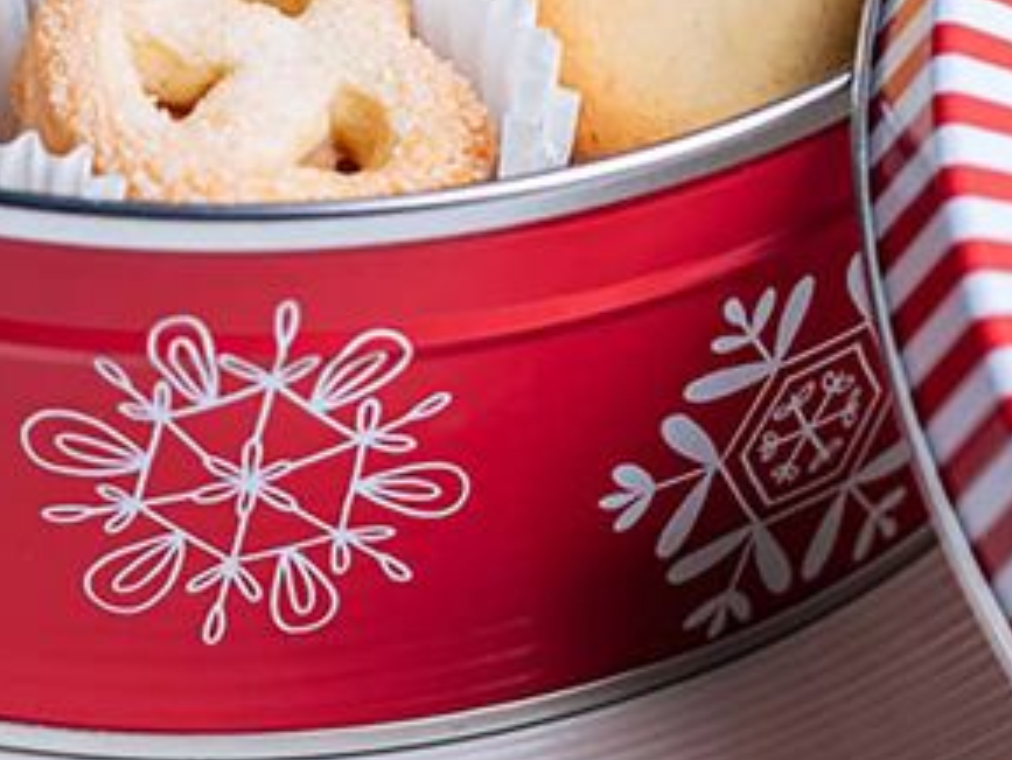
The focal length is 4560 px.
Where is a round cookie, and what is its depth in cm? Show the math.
Location: (246, 64)
Endpoints: (33, 22), (491, 120)
Size in the image = √((491 - 33)² + (120 - 22)²) = 468 px
Physical size ≈ 3.9 cm
Distance = focal length × physical size / size in the image = 4560 × 3.9 / 468 = 38.0 cm
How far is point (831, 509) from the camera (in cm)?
38.3
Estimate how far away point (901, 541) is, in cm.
38.9
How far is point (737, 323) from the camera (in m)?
0.365
